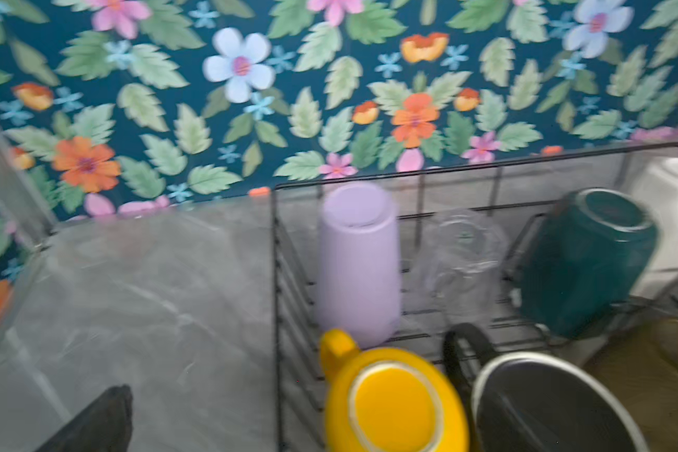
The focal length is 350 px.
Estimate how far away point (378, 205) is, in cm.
27.6
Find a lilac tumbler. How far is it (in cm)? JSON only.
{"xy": [358, 304], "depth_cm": 29.9}
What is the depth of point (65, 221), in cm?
56.2
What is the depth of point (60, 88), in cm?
44.9
